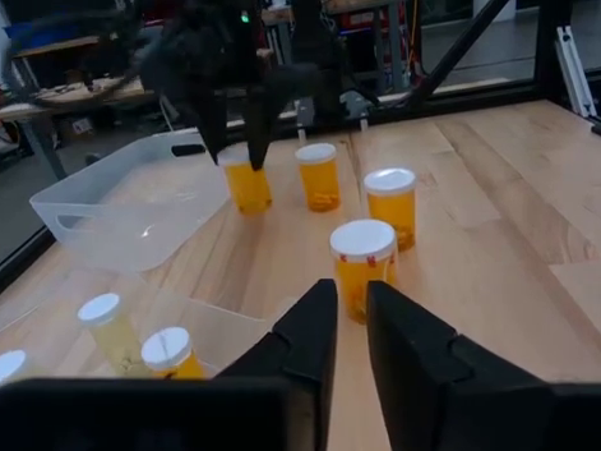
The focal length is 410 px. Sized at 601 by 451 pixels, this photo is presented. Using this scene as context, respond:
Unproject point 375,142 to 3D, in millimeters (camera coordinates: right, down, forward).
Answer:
(118, -129, 643)

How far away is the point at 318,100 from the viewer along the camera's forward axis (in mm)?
701

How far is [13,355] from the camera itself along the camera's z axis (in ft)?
0.806

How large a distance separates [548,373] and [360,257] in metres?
0.134

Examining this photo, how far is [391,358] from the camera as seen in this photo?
0.269 feet

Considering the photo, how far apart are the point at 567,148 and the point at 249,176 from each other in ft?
1.297

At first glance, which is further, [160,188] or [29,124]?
[29,124]

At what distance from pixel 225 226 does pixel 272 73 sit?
19.5 cm

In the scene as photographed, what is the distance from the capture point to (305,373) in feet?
0.198

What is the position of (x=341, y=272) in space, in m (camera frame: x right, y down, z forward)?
(0.029, 0.033, 0.292)

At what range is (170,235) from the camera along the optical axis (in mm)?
470

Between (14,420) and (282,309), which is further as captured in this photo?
(282,309)

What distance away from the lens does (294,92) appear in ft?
1.150

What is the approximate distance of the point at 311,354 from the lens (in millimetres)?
67

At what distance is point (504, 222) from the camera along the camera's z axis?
1.271ft

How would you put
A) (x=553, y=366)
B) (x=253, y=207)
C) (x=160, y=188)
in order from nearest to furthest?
(x=553, y=366) < (x=253, y=207) < (x=160, y=188)

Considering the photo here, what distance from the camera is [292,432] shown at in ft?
0.127

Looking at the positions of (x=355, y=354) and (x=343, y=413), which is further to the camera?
(x=355, y=354)

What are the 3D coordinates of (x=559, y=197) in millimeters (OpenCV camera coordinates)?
(265, -29, 407)

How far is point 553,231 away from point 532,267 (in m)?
0.062

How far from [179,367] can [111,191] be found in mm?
401

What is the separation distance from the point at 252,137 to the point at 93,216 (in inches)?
7.17

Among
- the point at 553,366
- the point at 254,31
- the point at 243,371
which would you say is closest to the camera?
the point at 243,371
